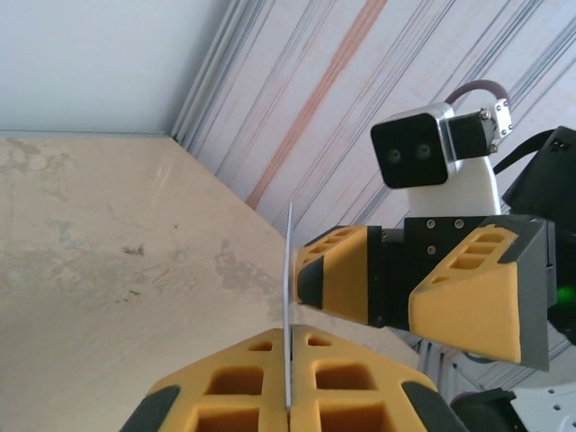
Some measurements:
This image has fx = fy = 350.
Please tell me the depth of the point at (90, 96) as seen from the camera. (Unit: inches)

It's roughly 27.5 in from the lens.

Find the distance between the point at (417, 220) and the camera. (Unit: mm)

Around 201 mm.

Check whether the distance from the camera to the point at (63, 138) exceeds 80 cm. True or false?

False

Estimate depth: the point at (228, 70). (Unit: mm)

The point at (228, 70) sits about 808 mm away.

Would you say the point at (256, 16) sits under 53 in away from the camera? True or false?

True

